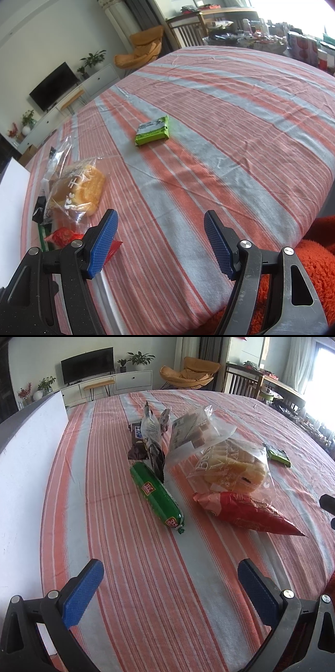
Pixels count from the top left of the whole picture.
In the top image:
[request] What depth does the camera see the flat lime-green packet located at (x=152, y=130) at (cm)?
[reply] 23.9
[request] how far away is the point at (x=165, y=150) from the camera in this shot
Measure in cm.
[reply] 22.2
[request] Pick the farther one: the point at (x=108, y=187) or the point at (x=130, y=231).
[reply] point at (x=108, y=187)
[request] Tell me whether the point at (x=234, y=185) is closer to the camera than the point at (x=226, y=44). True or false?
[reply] true
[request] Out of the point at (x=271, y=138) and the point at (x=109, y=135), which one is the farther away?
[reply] point at (x=109, y=135)
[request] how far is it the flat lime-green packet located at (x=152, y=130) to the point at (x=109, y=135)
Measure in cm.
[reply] 12.2
